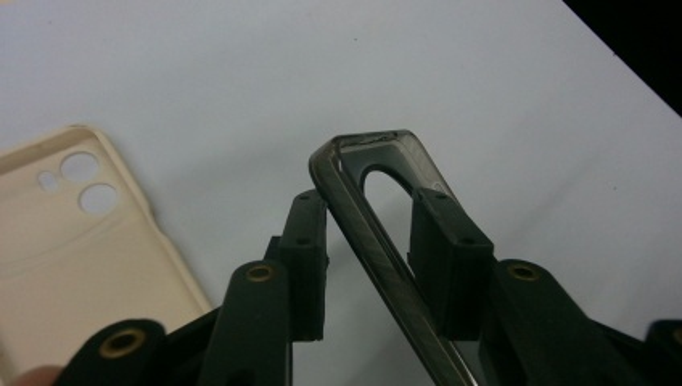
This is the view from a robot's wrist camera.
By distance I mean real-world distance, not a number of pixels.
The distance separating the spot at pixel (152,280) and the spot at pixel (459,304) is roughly 0.16 meters.
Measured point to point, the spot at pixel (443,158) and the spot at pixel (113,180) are 0.21 meters apart.
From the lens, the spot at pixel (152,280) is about 0.17 meters away.
